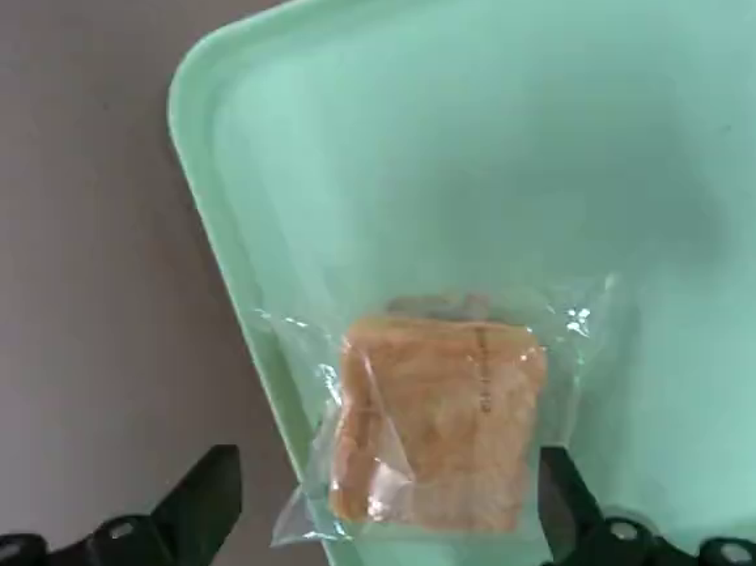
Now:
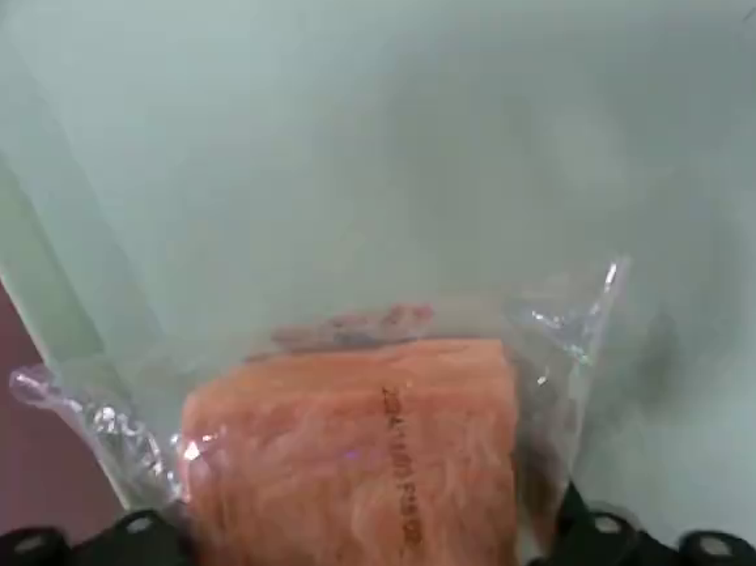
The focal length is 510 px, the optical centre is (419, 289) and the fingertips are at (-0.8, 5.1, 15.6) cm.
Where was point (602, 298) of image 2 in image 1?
[599, 300]
